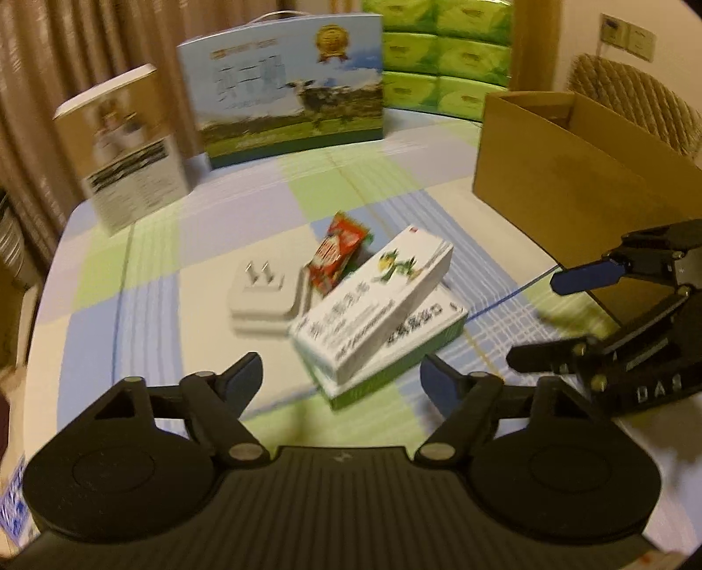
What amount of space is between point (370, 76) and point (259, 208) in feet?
0.80

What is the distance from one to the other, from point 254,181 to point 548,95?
15.77 inches

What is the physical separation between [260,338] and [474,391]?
0.19 m

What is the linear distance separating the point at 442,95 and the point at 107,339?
62.4 cm

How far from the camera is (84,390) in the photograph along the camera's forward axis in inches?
8.32

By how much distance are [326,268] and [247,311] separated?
7.3cm

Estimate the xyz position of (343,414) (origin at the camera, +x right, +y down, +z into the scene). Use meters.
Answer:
(0.001, 0.089, 0.205)

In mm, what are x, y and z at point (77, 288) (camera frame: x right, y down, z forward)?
(-313, 10, 295)

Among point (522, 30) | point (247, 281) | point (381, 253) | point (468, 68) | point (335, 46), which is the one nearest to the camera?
point (381, 253)

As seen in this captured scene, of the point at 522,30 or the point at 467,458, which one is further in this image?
the point at 522,30

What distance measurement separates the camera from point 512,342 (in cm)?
23.2

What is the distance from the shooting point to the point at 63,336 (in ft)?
0.82

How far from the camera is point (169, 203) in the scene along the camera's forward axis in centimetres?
38.8

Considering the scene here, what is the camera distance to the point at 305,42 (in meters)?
0.34

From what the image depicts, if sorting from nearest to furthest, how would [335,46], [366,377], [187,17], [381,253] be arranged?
[366,377], [381,253], [335,46], [187,17]

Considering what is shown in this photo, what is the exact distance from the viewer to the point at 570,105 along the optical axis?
0.33 metres

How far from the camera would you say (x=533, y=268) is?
0.926ft

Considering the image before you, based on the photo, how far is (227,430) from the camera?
0.07m

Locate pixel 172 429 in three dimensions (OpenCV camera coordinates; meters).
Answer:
(-0.124, 0.109, 0.197)

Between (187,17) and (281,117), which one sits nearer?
(281,117)

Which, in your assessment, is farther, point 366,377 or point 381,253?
point 381,253

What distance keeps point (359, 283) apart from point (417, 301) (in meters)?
0.04

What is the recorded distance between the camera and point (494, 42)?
1.291 ft
